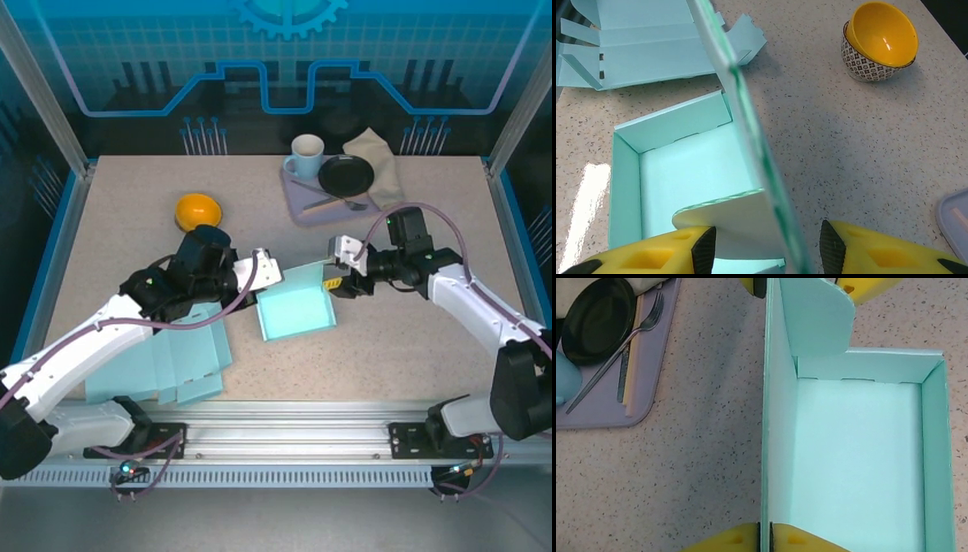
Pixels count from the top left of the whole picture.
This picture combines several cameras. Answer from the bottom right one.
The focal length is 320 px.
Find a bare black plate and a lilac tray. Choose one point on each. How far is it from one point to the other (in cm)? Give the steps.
Bare black plate: pixel (598, 317), depth ≈ 49.7 cm
Lilac tray: pixel (578, 415), depth ≈ 45.9 cm
Difference in the image plane ≈ 15.5 cm
Depth difference = 49.7 - 45.9 = 3.8 cm
Straight-line distance = √(difference in the image plane² + depth difference²) = √(15.5² + 3.8²) = 16.0 cm
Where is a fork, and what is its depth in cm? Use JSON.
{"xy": [648, 324], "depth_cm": 46.2}
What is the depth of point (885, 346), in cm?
32.3
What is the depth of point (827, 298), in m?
0.14
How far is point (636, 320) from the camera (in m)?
0.47
